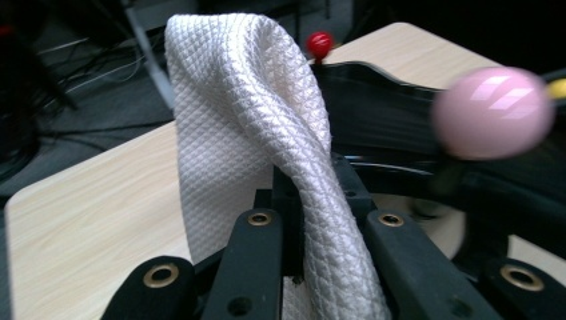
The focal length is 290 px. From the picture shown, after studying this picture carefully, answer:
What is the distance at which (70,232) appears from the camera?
1.166 feet

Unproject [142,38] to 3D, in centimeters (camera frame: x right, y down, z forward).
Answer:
(-71.2, -62.1, 145.8)

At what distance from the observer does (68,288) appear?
31.3 centimetres

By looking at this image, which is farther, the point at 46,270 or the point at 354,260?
the point at 46,270

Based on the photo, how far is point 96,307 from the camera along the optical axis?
29.9 centimetres

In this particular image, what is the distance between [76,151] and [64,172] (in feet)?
3.51

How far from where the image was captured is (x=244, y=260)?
60 mm

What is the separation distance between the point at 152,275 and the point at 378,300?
49 mm

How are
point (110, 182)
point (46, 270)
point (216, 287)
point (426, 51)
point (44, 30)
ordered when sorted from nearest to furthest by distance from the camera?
point (216, 287) < point (46, 270) < point (110, 182) < point (426, 51) < point (44, 30)

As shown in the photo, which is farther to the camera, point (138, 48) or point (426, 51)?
point (138, 48)

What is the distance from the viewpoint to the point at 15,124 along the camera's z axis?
48.74 inches

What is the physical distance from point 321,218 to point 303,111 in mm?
43

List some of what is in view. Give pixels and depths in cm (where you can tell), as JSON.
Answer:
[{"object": "cloth", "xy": [247, 106], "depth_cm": 8.3}, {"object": "pink knob", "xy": [491, 112]}, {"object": "red knob", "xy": [319, 44], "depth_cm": 32.8}]

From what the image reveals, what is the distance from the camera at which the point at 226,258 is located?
0.199 feet

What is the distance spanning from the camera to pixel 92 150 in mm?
1297

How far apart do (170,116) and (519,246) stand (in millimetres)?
1397

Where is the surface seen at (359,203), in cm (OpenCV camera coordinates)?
(2.2, 1.2, 8.2)

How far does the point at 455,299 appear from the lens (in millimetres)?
50
